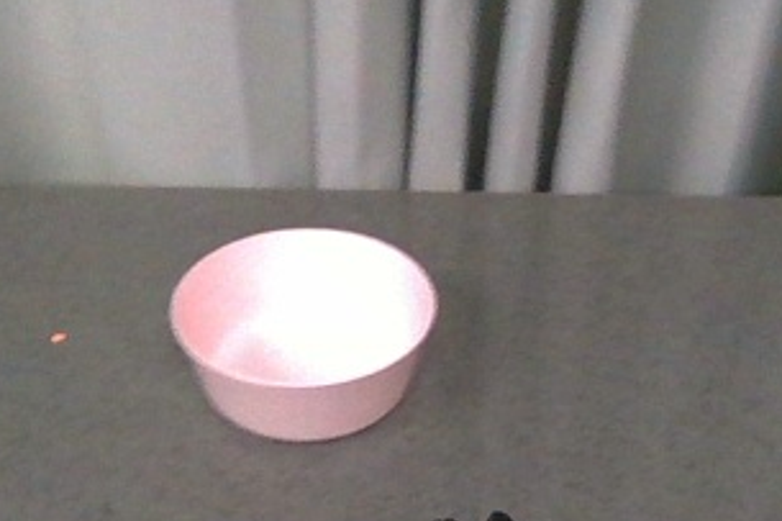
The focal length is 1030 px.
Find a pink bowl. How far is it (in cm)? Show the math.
Location: (303, 327)
Edges: (175, 334), (426, 334)
Size in the image = 426 − 175 = 251 px
Physical size ≈ 11.5 cm
Depth = focal length × physical size / size in the image = 1030 × 11.5 / 251 = 47.2 cm
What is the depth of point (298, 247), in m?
0.521
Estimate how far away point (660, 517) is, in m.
0.425
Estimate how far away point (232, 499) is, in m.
0.430
